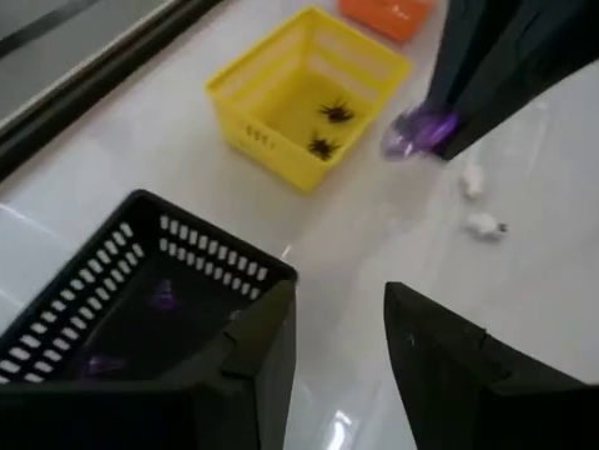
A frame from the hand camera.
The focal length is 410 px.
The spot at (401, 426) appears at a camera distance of 10.0 inches.
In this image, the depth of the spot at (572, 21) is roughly 4.4 inches.
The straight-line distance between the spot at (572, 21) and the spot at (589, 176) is 14.4 inches.
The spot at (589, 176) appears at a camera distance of 15.9 inches.
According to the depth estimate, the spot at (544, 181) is 15.3 inches from the camera.
